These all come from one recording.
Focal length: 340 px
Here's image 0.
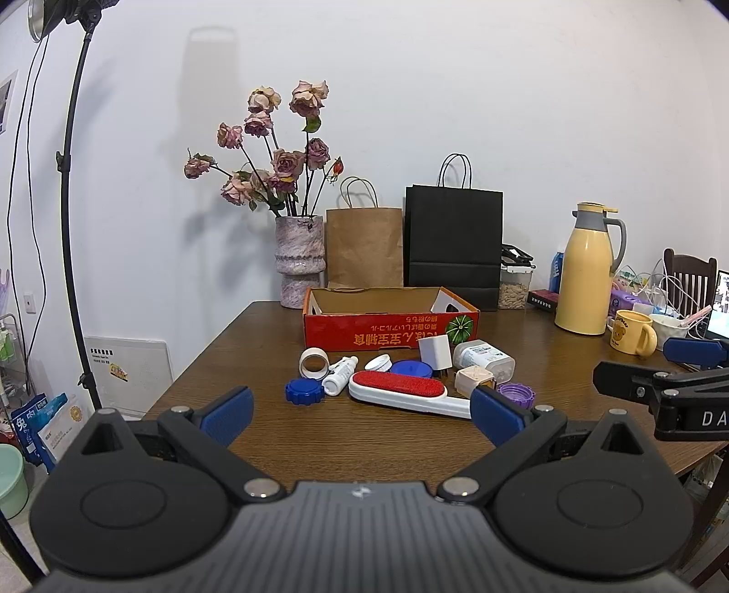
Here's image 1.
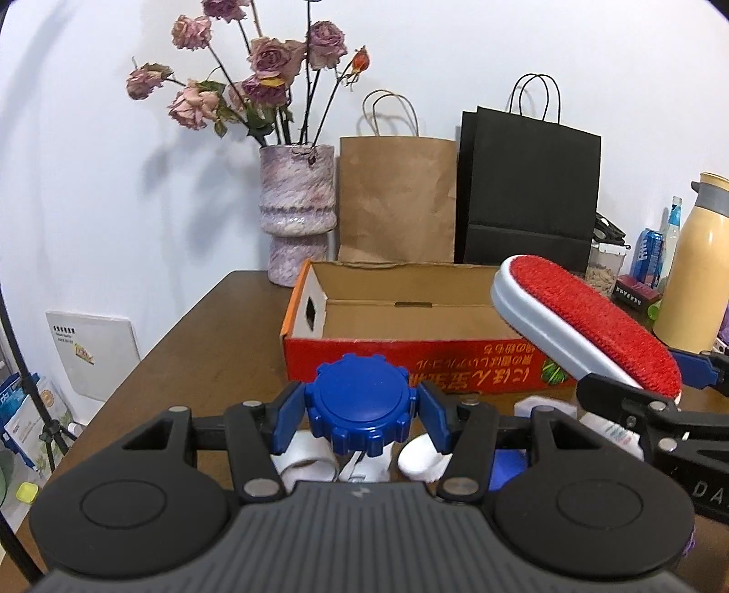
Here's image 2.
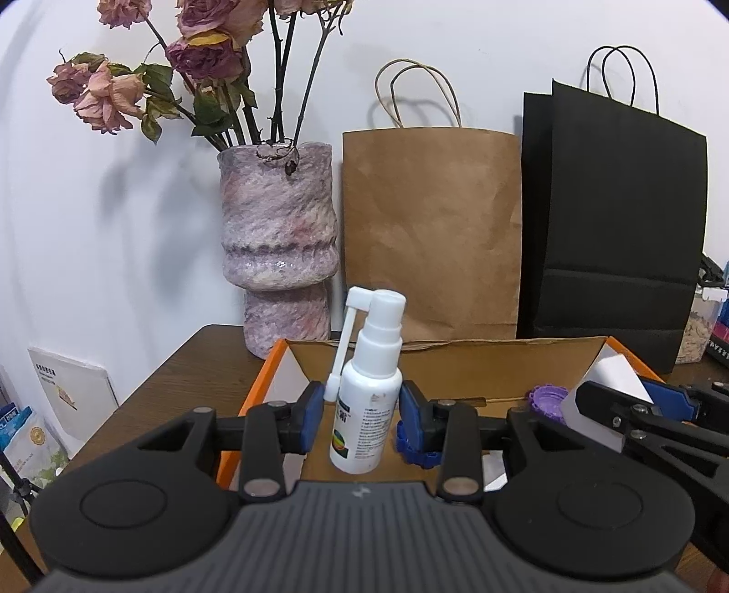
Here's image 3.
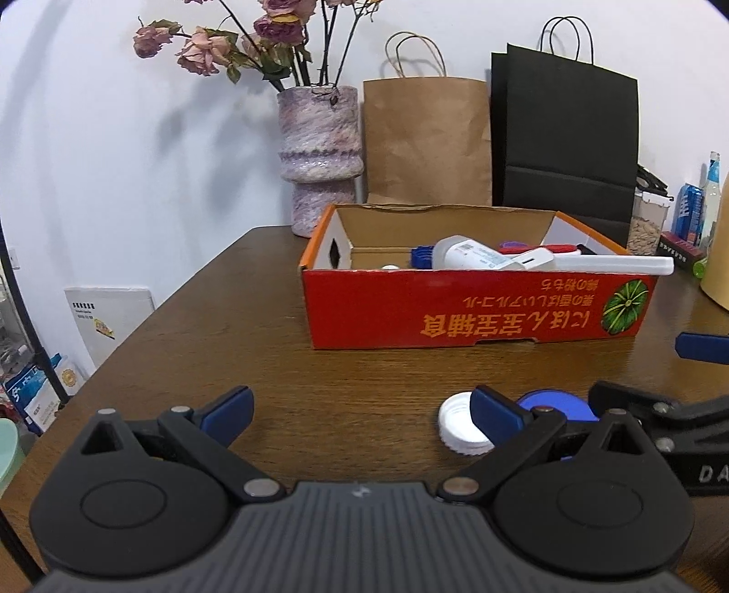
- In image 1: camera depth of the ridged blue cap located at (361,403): 13.8 cm.
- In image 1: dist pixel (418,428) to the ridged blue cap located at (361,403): 17.3 cm.
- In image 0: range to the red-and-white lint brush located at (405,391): 41.9 cm.
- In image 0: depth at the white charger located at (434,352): 50.5 cm.
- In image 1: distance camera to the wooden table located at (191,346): 39.0 cm.
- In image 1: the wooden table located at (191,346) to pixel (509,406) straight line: 37.6 cm.
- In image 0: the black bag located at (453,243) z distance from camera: 85.4 cm.
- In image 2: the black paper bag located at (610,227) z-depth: 28.6 cm.
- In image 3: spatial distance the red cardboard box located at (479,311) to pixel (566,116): 39.6 cm.
